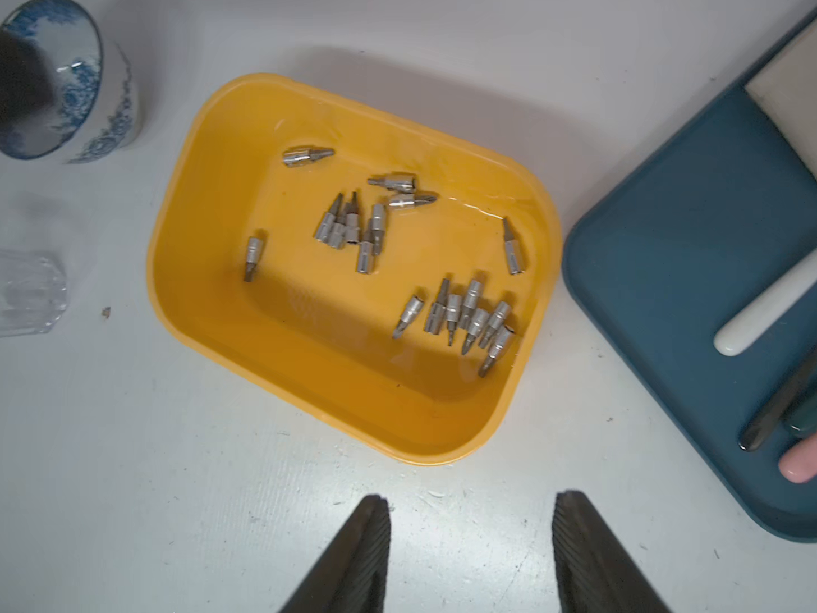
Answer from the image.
Operator: lateral offset of the blue-patterned bowl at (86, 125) from the gripper fingers?
Robot: left: 10.6in
Operator: How far forward, along the gripper's axis, is the blue tray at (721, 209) from the tips of the jaws?
Robot: about 6.8in
Operator: How deep is the blue-patterned bowl relative to the fingertips, in the gripper's pointing direction?
Robot: about 9.5in
Operator: Quick one: lateral offset from the jaws to the blue tray?
Robot: right: 7.0in
Operator: To aim straight at the blue-patterned bowl, how far up or down in the end effector's frame should the gripper travel?
Robot: up: 2.4in
Operator: Should the gripper go up or down in the onboard camera view so it's aimed squarely at the blue tray?
Robot: up
